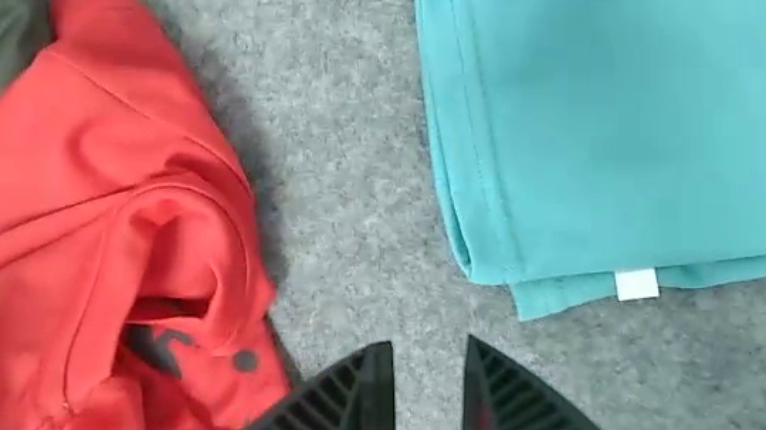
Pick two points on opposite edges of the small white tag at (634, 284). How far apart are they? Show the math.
Real span ≈ 1.4 cm
Edge pixels: (616, 287), (657, 282)
Span in the image = sqrt((657 - 616)^2 + (287 - 282)^2) = 41 px
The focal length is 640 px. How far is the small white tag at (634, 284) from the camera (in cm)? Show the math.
Distance = focal length * real span / span in the image = 640 * 1.4 / 41 = 21.9 cm
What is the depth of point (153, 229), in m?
0.212
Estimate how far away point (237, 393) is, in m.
0.240
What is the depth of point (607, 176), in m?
0.230
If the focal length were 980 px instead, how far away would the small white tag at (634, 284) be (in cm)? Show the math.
Distance = focal length * real span / span in the image = 980 * 1.4 / 41 = 33.5 cm
